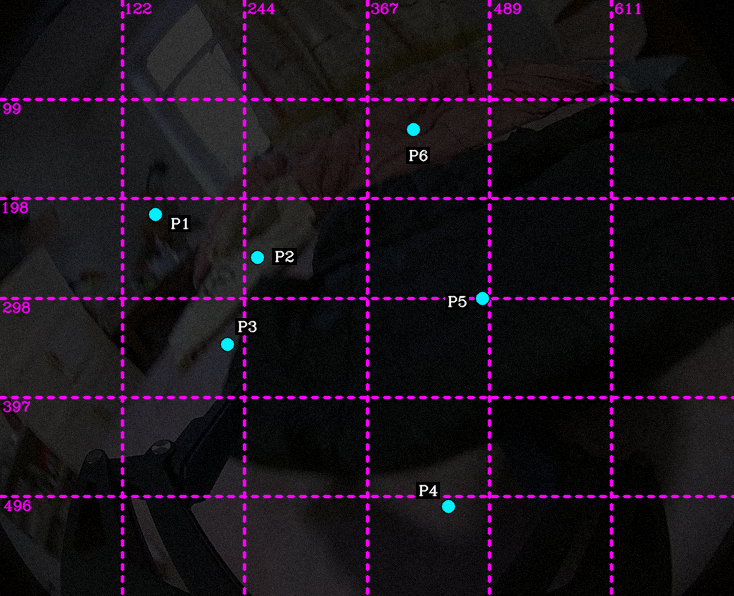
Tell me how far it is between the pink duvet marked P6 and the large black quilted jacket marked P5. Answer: roughly 75 centimeters
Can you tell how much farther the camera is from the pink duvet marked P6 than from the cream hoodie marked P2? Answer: Roughly 11 centimeters.
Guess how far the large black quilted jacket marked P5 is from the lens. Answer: The large black quilted jacket marked P5 sits about 10 centimeters away.
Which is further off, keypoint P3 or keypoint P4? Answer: Keypoint P3 is farther.
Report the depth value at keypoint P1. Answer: 145 centimeters or so.
